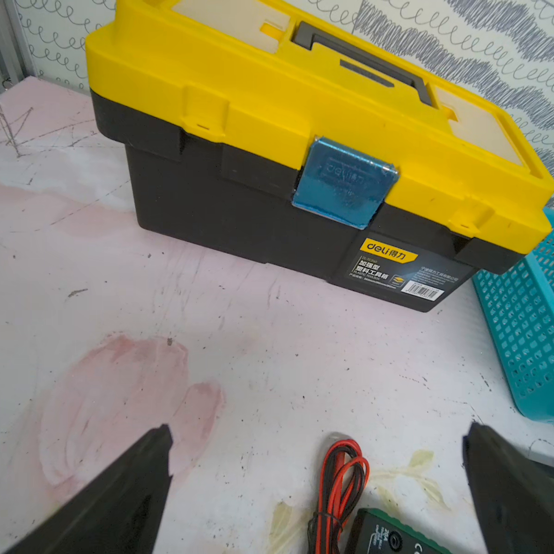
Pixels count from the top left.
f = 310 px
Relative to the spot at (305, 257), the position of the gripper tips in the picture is lower.
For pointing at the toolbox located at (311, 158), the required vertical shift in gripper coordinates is up.
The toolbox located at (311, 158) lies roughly 172 millimetres from the fingertips.
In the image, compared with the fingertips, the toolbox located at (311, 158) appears higher.
